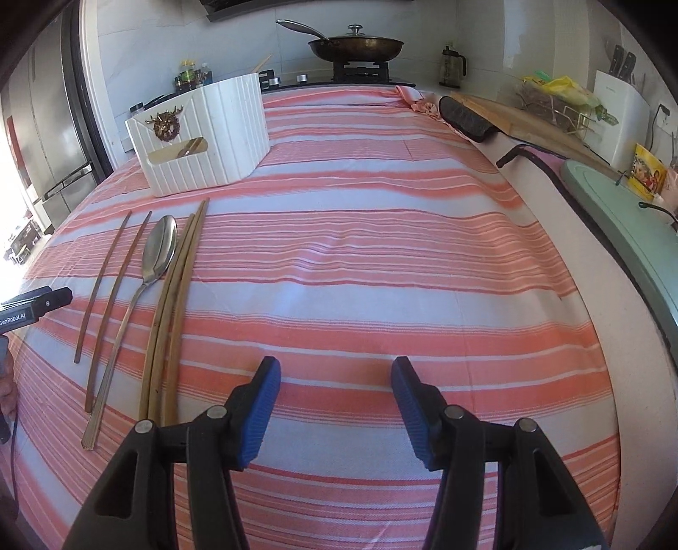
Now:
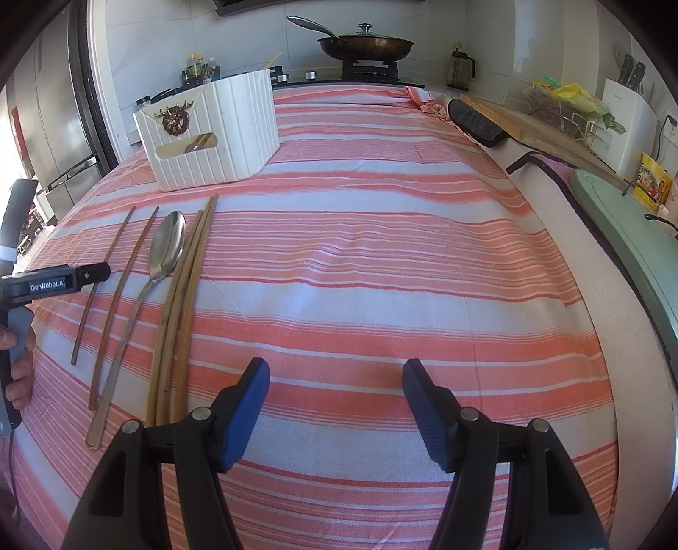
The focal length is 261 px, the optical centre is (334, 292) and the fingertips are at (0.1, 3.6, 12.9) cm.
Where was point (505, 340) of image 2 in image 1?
[497, 334]
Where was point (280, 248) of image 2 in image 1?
[270, 248]
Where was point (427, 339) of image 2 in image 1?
[417, 335]
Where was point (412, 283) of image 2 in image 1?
[401, 278]
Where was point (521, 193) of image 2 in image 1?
[512, 186]
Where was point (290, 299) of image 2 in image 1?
[279, 298]
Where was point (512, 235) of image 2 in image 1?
[503, 227]
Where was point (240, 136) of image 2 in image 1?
[229, 140]
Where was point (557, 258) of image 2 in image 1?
[550, 250]
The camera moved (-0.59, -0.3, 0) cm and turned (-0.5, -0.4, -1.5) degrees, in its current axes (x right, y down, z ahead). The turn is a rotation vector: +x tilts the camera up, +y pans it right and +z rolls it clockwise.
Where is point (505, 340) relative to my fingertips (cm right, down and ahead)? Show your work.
Match in image 1: (497, 334)
Lens distortion: too large to triangulate
Estimated depth ≈ 12.6 cm
Right of the camera ≈ 9.9 cm
Down from the camera ≈ 2.8 cm
Offset = (right, down, depth) - fingertips = (9.9, 2.8, 12.6) - (0.1, 3.6, 12.9) = (9.8, -0.8, -0.3) cm
If I closed now, would that point be between the fingertips? no
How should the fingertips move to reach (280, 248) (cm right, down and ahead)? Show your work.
Match in image 1: (270, 248)
Lens distortion: small
With the camera's turn undone = (270, 248) rotated by (0.5, 0.4, 1.5) degrees = (273, 244)
Parallax in x = 273 - 280 = -7 px, too small to triangulate
Estimated depth ≈ 18.6 cm
Right of the camera = (x - centre x) * depth / focal length = (280 - 334) * 18.6 / 261 = -3.8 cm
Down from the camera = (y - centre y) * depth / focal length = (248 - 292) * 18.6 / 261 = -3.1 cm
Offset = (right, down, depth) - fingertips = (-3.8, -3.1, 18.6) - (0.1, 3.6, 12.9) = (-3.9, -6.7, 5.7) cm
If I closed now, would that point be between the fingertips? no
